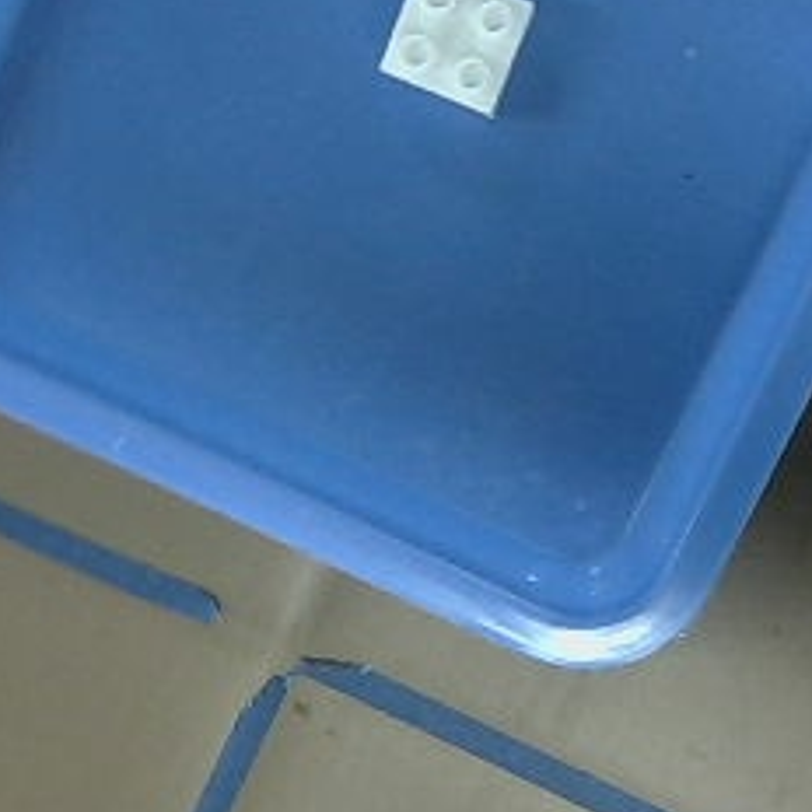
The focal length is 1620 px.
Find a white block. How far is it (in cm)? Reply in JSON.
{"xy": [456, 33], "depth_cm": 43.4}
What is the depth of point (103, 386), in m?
0.451
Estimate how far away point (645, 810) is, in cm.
48.6
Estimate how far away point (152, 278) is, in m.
0.465
